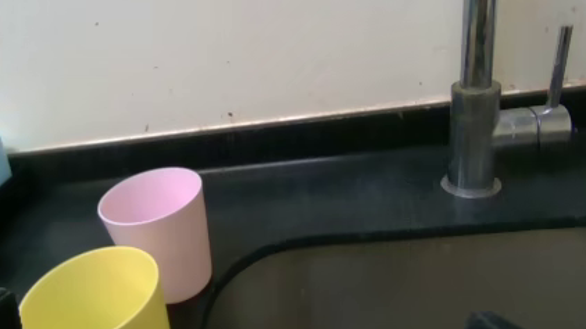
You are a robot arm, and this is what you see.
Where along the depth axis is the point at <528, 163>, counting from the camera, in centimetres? 45.4
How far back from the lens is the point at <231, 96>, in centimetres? 49.3
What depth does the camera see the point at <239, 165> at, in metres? 0.514
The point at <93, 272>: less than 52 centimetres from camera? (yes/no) Yes.
